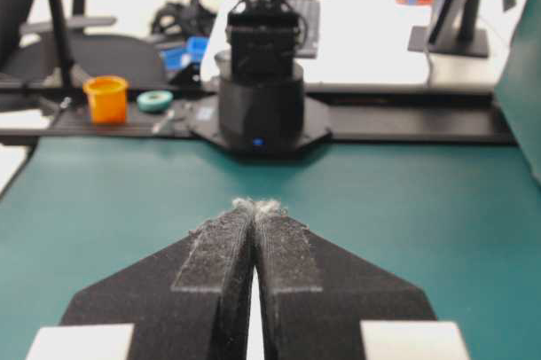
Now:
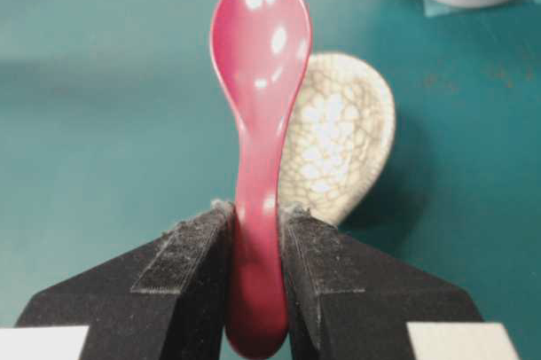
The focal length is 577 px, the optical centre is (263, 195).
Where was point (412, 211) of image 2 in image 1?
out of view
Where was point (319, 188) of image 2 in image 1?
out of view
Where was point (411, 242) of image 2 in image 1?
out of view
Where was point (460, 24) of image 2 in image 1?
out of view
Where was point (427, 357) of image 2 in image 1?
on the gripper
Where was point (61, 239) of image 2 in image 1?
out of view
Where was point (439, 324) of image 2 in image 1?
on the gripper
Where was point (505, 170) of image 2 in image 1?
out of view
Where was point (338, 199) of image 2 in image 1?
out of view
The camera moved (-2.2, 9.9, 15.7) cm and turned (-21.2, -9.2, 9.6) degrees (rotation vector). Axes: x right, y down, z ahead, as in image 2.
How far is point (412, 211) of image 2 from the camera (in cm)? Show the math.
Same point in image 1: out of view, so can't triangulate
Depth by eye ~ 23.6 cm
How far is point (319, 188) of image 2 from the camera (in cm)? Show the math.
Same point in image 1: out of view, so can't triangulate
Depth by eye ~ 24.8 cm
